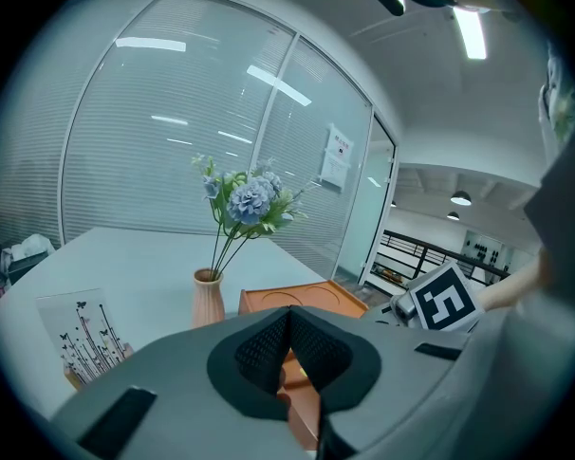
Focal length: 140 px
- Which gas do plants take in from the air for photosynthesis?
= Plants take in carbon dioxide for photosynthesis.
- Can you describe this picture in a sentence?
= A wide-angle view over a gripper shows a white table in an office-like room with several objects on it, in front of glass panels with blinds.
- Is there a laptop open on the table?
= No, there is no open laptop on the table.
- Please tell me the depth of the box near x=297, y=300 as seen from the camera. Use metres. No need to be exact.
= 0.28
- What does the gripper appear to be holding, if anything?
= It's unclear; something is partly hidden behind its fingers
